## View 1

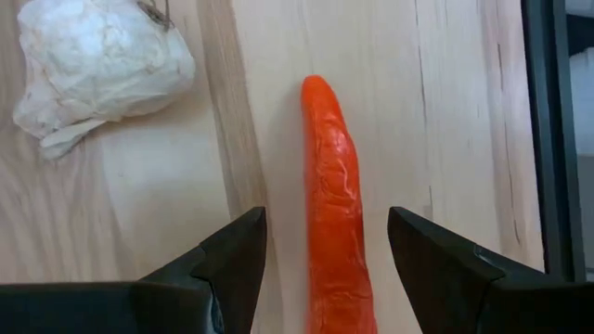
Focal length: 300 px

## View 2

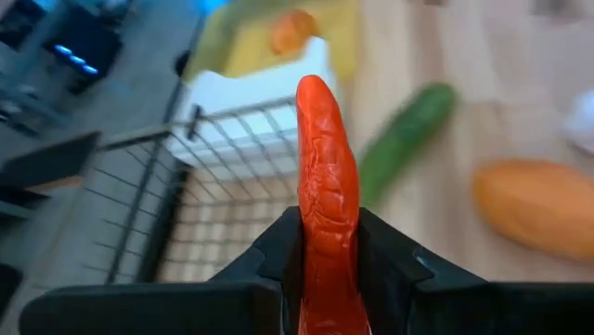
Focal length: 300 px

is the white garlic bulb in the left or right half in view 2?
Right
